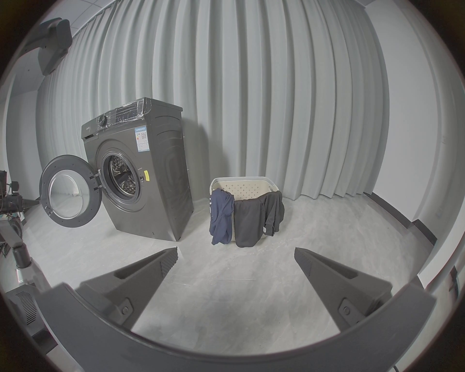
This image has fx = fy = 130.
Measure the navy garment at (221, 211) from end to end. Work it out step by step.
Real size ≈ 27.6 cm
Edge pixels: (221, 242), (222, 189)
Size in pixels = √((222 - 221)² + (242 - 189)²) = 53 px
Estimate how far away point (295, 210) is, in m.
1.073
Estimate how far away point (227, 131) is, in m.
0.995
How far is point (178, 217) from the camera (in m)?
0.772
